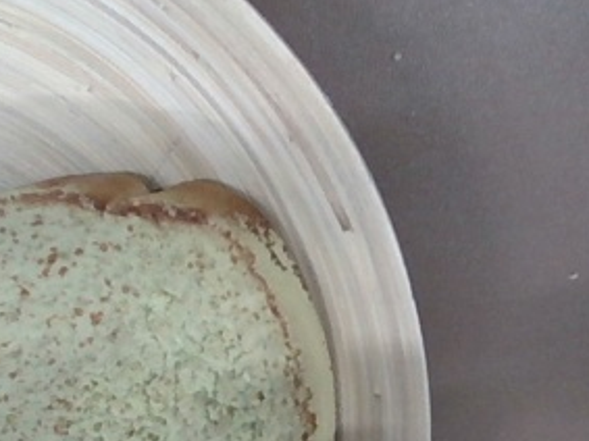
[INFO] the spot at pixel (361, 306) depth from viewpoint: 19.3 centimetres
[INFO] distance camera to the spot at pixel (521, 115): 21.9 centimetres
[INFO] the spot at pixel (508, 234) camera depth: 22.6 centimetres
